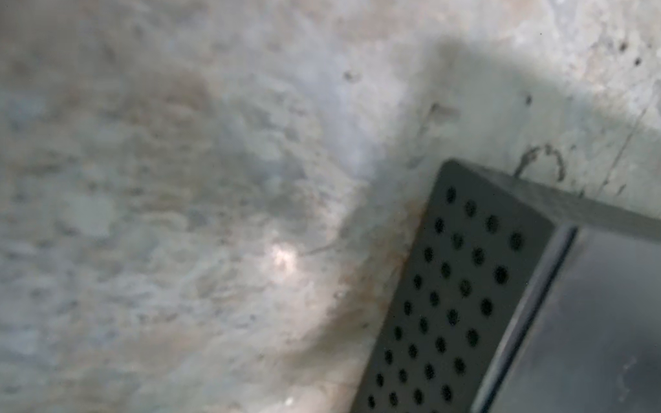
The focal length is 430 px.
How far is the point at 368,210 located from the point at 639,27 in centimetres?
6.3

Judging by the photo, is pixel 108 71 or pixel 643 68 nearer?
pixel 108 71

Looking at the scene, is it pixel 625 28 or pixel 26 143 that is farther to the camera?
pixel 625 28

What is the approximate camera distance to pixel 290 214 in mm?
64

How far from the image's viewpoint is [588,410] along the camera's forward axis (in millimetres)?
83

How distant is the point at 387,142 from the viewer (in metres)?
0.07

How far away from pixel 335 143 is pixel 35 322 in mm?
40

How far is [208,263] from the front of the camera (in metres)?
0.06

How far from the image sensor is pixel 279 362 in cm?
7.4

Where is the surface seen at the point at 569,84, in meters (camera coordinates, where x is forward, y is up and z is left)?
(0.076, 0.021, -0.044)

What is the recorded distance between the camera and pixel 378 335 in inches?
3.19

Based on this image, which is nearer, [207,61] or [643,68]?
[207,61]

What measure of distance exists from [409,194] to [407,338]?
24mm

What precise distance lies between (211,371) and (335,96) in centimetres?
4.2

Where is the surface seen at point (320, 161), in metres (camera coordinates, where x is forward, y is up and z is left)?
(0.063, 0.005, 0.001)

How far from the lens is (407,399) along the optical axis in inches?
2.90

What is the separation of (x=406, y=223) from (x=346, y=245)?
0.037 ft

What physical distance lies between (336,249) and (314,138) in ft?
0.06

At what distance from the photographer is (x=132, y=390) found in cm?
6.5

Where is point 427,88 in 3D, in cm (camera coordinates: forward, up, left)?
(6.5, 1.6, -1.5)

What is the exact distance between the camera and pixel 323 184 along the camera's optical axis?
2.54 inches
